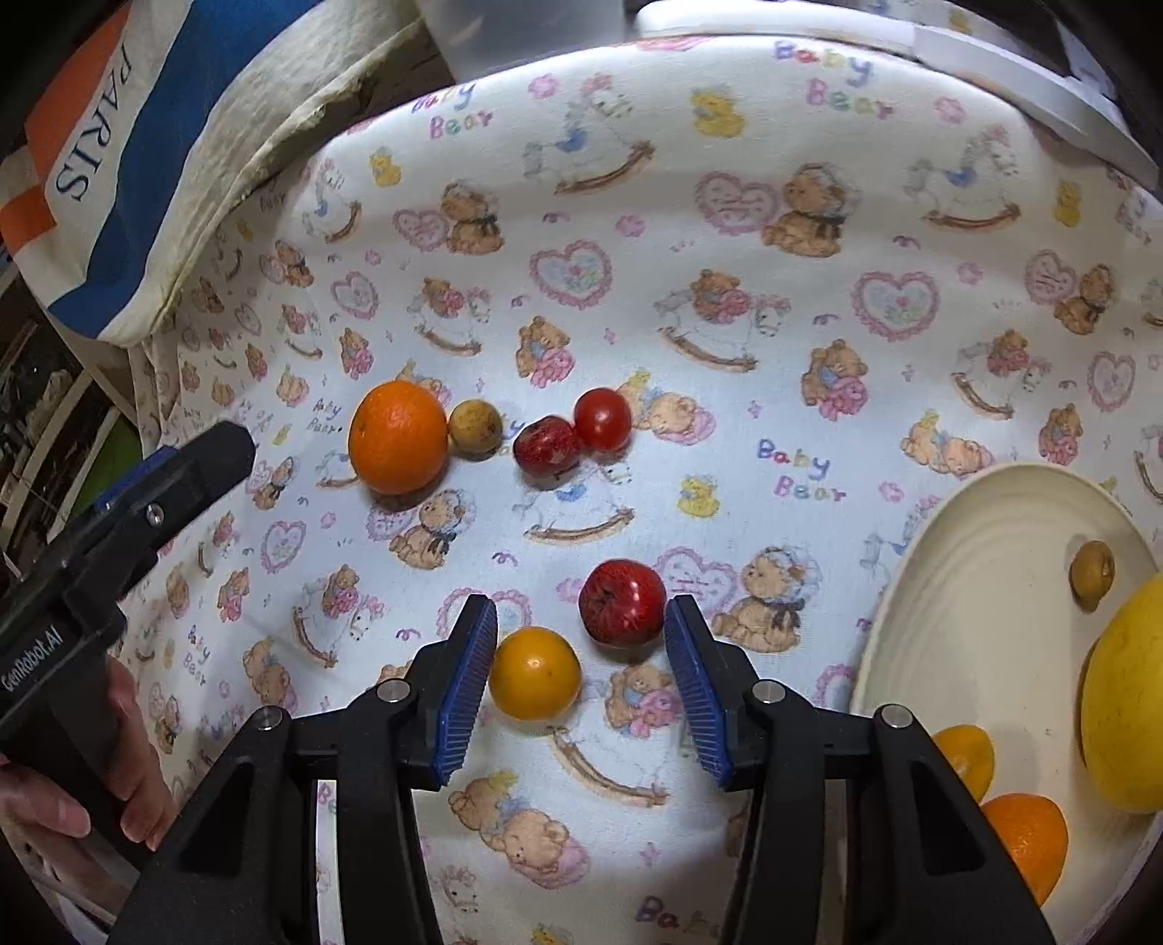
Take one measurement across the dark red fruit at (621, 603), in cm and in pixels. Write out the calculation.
Real span ≈ 2.5 cm
Edge pixels: (616, 648), (627, 559)
Span in the image = √((627 − 616)² + (648 − 559)²) = 90 px
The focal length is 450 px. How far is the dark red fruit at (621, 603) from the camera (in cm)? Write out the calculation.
Depth = focal length × real span / span in the image = 450 × 2.5 / 90 = 12.5 cm
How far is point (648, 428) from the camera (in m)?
0.185
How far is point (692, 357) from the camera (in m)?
0.181
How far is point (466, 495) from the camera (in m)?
0.186
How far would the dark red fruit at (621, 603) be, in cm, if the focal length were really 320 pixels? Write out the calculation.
Depth = focal length × real span / span in the image = 320 × 2.5 / 90 = 8.9 cm
